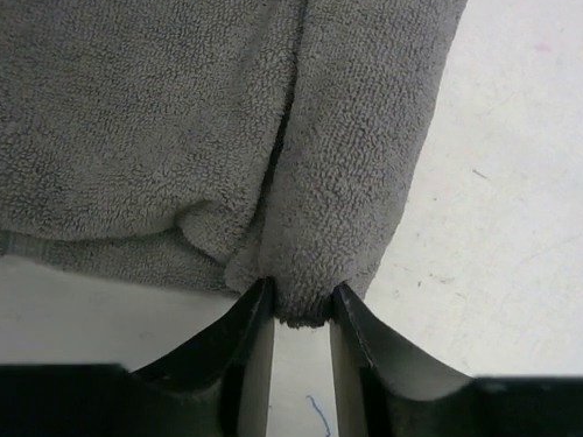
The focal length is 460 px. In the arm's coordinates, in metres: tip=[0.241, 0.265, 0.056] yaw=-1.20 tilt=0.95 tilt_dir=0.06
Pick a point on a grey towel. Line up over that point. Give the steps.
Grey towel: at (194, 118)
Going straight down, the gripper lands at: (301, 290)
Gap right in the image ≈ -0.031 m
Gap up in the image ≈ 0.059 m
Image right, in the arm's axes = (cos(yaw), sin(yaw)) = (cos(-1.20), sin(-1.20)) = (0.362, -0.932)
Image up, in the arm's axes = (-sin(yaw), cos(yaw)) = (0.932, 0.362)
Move = gap right * image right + gap up * image up = -0.031 * (0.362, -0.932) + 0.059 * (0.932, 0.362) = (0.044, 0.050) m
Goal = tip + move = (0.241, 0.265) + (0.044, 0.050) = (0.285, 0.315) m
Distance to move = sqrt(0.044^2 + 0.050^2) = 0.067 m
Already lined up (within 0.02 m)? 0.067 >= 0.02, so no
